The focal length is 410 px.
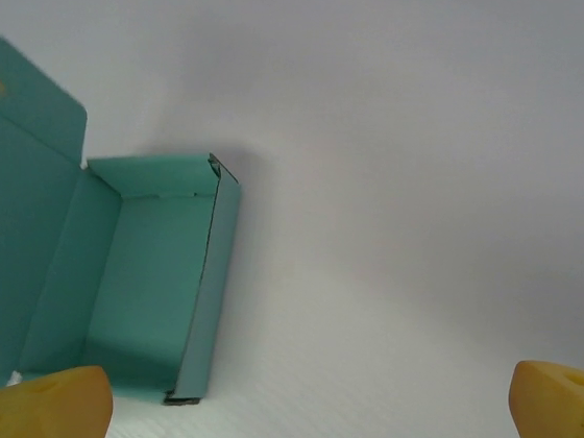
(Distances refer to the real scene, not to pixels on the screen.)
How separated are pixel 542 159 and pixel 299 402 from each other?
0.207 meters

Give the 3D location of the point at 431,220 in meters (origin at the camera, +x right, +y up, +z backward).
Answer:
(0.086, -0.001, -0.249)

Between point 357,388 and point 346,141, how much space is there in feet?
0.531

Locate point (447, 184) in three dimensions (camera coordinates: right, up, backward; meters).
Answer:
(0.099, 0.022, -0.255)

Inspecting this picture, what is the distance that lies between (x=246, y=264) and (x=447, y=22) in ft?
0.761

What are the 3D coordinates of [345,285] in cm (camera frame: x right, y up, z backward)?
(3.3, -4.1, -24.8)

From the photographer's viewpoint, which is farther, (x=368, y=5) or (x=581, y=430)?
(x=368, y=5)

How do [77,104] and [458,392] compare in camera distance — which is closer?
[458,392]

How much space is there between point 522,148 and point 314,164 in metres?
0.134

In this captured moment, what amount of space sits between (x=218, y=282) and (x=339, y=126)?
0.451 ft

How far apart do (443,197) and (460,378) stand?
0.350ft

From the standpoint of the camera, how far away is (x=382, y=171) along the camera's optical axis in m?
0.271

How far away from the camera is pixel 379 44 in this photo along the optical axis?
0.311 metres

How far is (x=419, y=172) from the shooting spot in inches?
10.36

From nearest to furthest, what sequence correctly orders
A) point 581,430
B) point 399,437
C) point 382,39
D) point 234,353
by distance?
point 581,430 → point 399,437 → point 234,353 → point 382,39

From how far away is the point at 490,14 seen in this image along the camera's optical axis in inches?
11.62

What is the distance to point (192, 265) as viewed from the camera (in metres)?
0.281

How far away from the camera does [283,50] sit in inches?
13.17

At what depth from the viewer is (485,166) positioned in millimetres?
253

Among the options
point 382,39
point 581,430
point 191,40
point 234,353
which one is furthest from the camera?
point 191,40

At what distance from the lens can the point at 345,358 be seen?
232mm

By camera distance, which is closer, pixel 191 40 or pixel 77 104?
pixel 77 104

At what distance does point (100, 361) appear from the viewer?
0.272 metres
